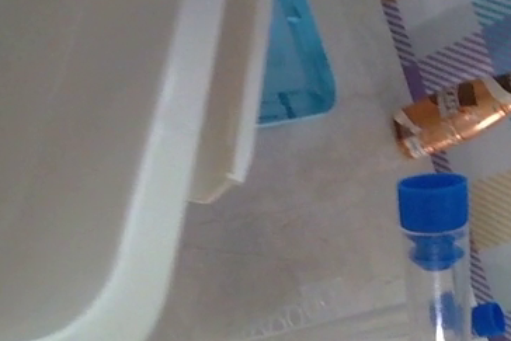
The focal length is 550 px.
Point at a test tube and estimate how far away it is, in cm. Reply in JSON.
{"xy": [431, 198], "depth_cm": 12.0}
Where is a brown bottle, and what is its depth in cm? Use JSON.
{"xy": [449, 117], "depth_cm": 54.9}
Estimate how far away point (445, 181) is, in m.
0.122
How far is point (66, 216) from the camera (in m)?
0.124
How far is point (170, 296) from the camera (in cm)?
32.3
